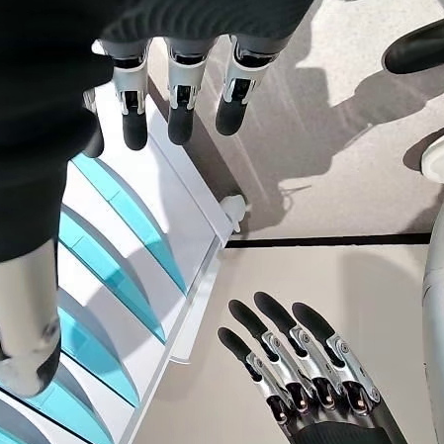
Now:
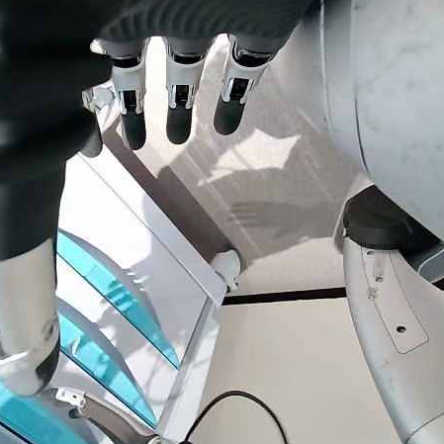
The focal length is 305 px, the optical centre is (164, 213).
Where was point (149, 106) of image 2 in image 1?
hidden
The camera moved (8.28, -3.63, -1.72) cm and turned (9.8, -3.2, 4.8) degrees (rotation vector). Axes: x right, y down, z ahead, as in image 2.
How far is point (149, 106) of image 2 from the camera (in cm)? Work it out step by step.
Same point in image 1: hidden, so can't triangulate
Depth by eye ≈ 83.6 cm
